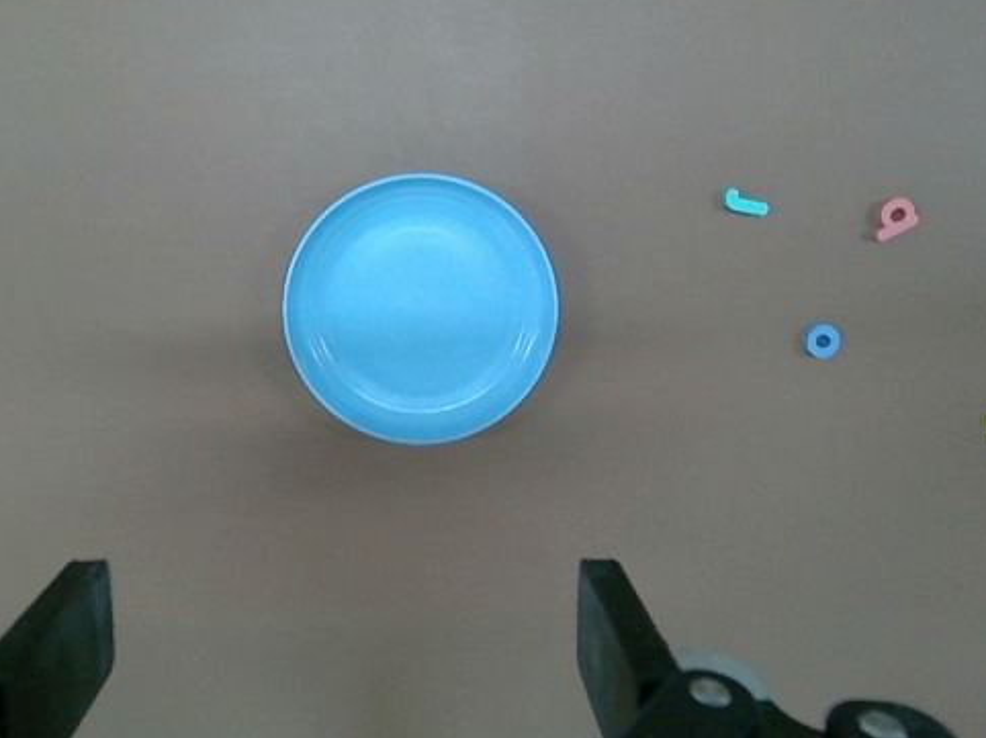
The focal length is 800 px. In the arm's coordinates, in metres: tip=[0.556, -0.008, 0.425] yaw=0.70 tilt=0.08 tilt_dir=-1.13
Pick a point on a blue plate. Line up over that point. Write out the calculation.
Blue plate: pixel (420, 303)
Going straight down, the gripper lands at: (395, 263)
Gap right in the image ≈ 0.017 m
Gap up in the image ≈ -0.030 m
Image right, in the arm's axes = (cos(yaw), sin(yaw)) = (cos(0.70), sin(0.70)) = (0.765, 0.644)
Image up, in the arm's axes = (-sin(yaw), cos(yaw)) = (-0.644, 0.765)
Move = gap right × image right + gap up × image up = 0.017 × (0.765, 0.644) + (-0.030) × (-0.644, 0.765) = (0.032, -0.012) m
Target = tip + move = (0.556, -0.008) + (0.032, -0.012) = (0.588, -0.020) m
Length of the move = √(0.032² + (-0.012)²) = 0.034 m
Lined up to begin with (within 0.02 m)? 0.034 ≥ 0.02, so no
